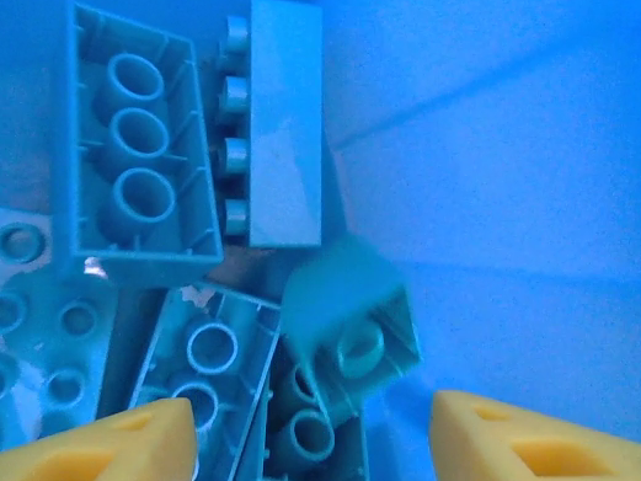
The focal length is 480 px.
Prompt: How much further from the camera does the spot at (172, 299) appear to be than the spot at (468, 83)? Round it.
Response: 3 cm.

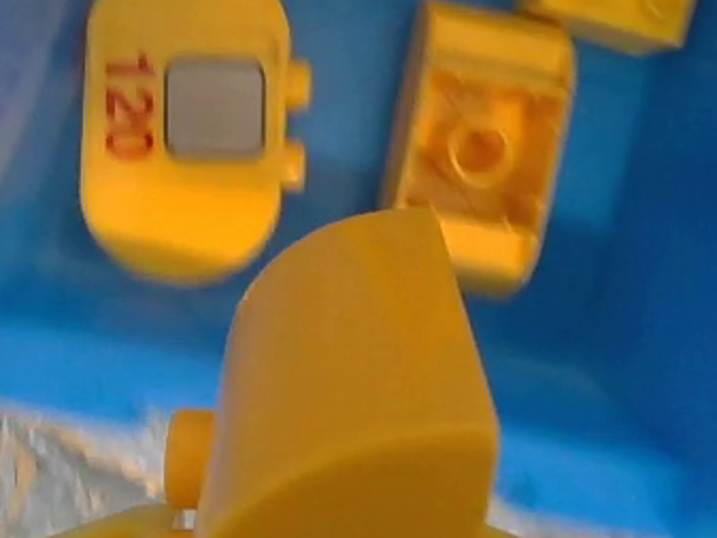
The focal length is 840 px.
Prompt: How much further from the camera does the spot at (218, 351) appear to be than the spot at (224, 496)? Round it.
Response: 9 cm.

